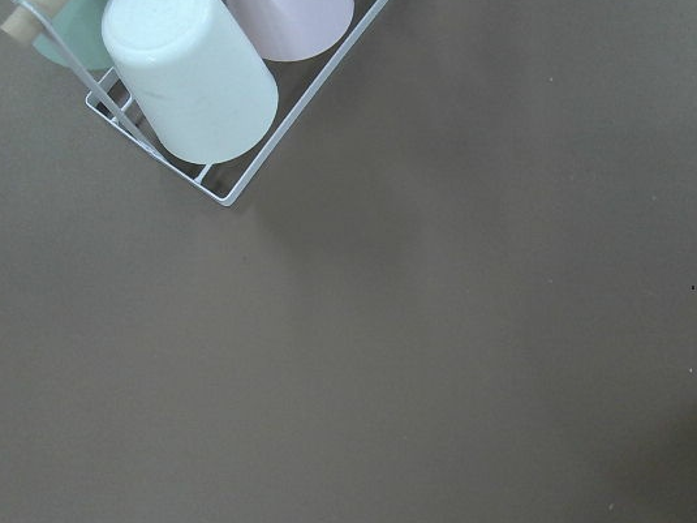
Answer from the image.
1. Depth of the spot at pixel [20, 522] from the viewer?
0.387 metres
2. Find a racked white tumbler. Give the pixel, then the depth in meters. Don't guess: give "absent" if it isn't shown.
[186, 67], 0.281 metres
